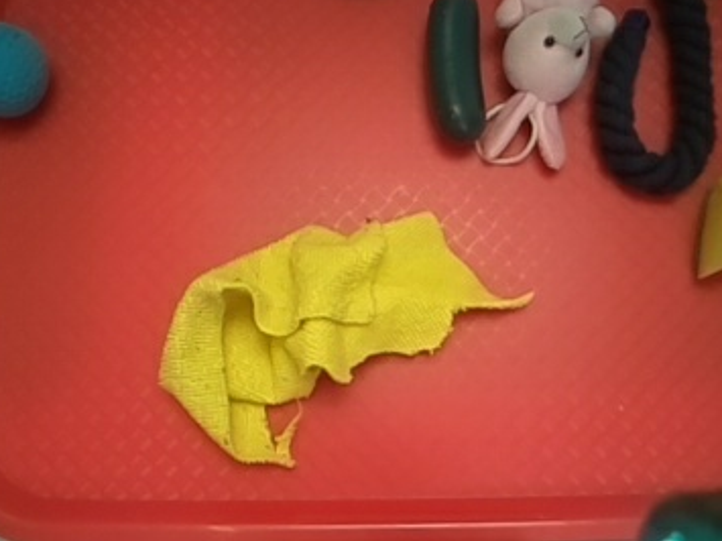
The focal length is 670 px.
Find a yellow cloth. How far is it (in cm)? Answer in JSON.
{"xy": [304, 334], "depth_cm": 23.8}
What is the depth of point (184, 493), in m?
0.269
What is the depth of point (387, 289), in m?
0.256
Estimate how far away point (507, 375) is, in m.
0.277
